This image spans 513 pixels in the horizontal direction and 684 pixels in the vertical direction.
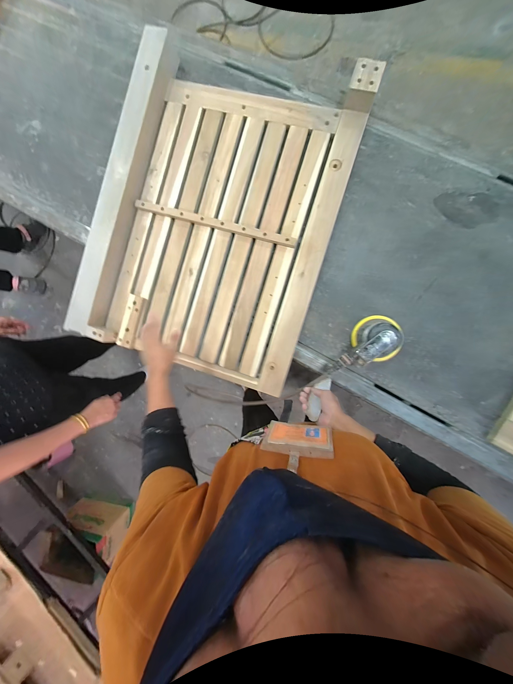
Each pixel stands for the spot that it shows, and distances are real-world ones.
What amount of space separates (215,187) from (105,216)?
1.035 feet

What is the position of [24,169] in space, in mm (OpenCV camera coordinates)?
(-781, -580, 733)

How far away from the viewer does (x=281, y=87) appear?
0.63m

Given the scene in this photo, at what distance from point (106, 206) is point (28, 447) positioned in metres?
0.67

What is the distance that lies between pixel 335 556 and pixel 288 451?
250mm

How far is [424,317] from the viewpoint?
0.57m

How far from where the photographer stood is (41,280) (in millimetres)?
1535

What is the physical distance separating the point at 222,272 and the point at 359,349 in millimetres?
415

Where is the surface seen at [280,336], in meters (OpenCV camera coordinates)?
(0.065, -0.016, 0.600)

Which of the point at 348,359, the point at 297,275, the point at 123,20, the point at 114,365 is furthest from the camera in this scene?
the point at 114,365

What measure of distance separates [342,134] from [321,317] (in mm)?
486

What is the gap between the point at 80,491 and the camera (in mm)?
1516

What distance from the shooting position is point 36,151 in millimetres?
724

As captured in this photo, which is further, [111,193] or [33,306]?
[33,306]

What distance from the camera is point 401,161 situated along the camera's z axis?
58.3 centimetres

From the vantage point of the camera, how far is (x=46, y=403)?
61.5cm

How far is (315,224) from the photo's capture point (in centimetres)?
59.0

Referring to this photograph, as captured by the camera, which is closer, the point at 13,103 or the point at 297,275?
the point at 297,275

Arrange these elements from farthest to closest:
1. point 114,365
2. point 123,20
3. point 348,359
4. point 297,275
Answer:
point 114,365, point 123,20, point 297,275, point 348,359

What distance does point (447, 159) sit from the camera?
58.1cm

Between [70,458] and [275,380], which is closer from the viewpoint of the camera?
[275,380]

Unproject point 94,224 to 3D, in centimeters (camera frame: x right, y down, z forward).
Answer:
(-45.1, -32.8, 60.7)

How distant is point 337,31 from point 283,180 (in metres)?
1.69
